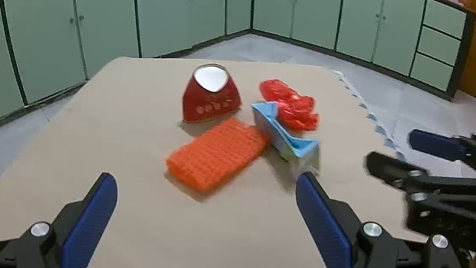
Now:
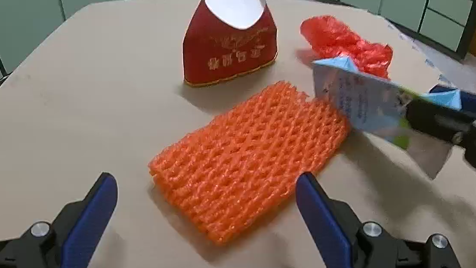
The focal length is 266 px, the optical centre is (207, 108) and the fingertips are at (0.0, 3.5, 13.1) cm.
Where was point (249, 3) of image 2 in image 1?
[220, 76]
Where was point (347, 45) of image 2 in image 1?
[285, 98]
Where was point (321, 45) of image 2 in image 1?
[269, 98]
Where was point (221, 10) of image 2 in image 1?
[202, 81]
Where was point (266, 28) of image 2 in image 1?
[231, 89]
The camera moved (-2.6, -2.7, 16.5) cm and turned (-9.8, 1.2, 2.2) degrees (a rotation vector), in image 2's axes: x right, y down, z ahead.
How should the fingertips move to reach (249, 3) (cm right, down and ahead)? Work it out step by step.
In image 1: (220, 76)
Lens distortion: too large to triangulate
Depth by eye ≈ 19.0 cm
Right of the camera ≈ 3.3 cm
Down from the camera ≈ -8.0 cm
From the fingertips = (right, down, depth) - fingertips = (3.3, -8.0, 19.0) - (0.0, 3.5, 13.1) = (3.3, -11.5, 5.9) cm
Between the fingers? no
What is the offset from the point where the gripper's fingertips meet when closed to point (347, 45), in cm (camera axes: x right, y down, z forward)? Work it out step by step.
In image 1: (285, 98)
Lens distortion: too large to triangulate
Depth by eye ≈ 22.6 cm
Right of the camera ≈ 13.7 cm
Down from the camera ≈ -6.1 cm
From the fingertips = (right, down, depth) - fingertips = (13.7, -6.1, 22.6) - (0.0, 3.5, 13.1) = (13.7, -9.6, 9.5) cm
Between the fingers? no
